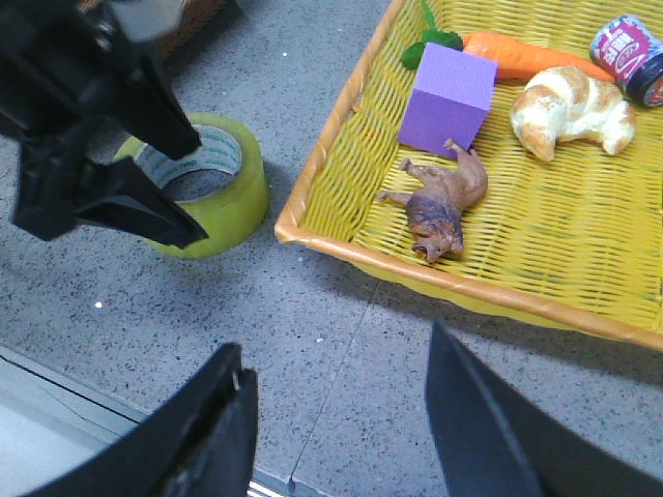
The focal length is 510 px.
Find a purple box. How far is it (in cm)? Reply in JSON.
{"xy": [454, 83], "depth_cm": 39.6}
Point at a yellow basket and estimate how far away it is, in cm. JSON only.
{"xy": [563, 253], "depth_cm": 37.5}
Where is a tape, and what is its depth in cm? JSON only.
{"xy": [231, 212], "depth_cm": 36.8}
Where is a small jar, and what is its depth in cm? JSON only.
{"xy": [625, 49], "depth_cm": 44.9}
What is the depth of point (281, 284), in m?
0.374
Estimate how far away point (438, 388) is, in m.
0.102
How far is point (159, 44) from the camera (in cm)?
47.7
